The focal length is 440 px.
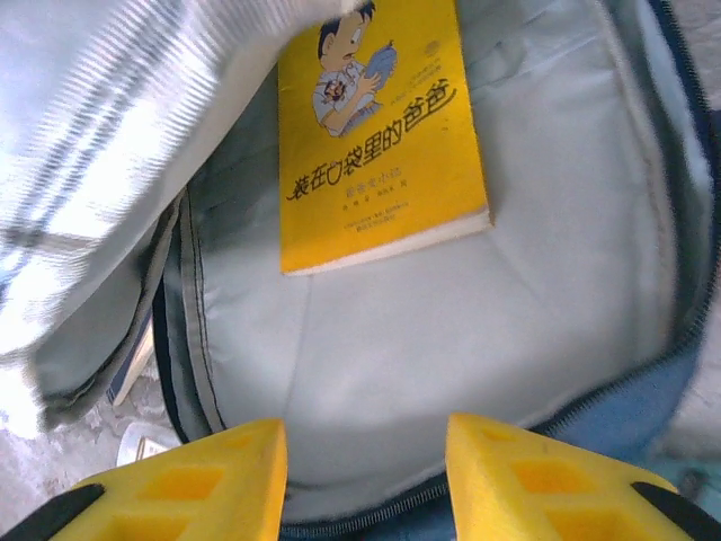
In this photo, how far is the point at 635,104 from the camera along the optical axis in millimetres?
206

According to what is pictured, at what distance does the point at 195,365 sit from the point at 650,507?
0.277 metres

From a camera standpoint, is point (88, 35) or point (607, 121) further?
point (607, 121)

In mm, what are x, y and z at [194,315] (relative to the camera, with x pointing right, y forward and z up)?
(-117, 306, -31)

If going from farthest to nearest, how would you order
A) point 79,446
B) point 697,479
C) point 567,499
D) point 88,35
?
point 79,446 → point 697,479 → point 88,35 → point 567,499

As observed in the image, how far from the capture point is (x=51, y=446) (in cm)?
44.5

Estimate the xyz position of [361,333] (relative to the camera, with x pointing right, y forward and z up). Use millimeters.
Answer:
(-1, 259, -36)

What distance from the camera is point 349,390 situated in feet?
0.837

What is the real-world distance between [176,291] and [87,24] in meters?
0.226

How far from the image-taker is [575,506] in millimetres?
59

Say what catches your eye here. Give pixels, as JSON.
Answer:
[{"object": "thin yellow paperback book", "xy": [383, 124]}]

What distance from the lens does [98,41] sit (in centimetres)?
10.8

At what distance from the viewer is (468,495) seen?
0.078 metres

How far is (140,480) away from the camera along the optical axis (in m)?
0.066

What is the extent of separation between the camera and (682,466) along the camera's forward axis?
183 mm

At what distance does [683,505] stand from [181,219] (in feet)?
1.113

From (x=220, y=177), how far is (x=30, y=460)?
38.5 cm
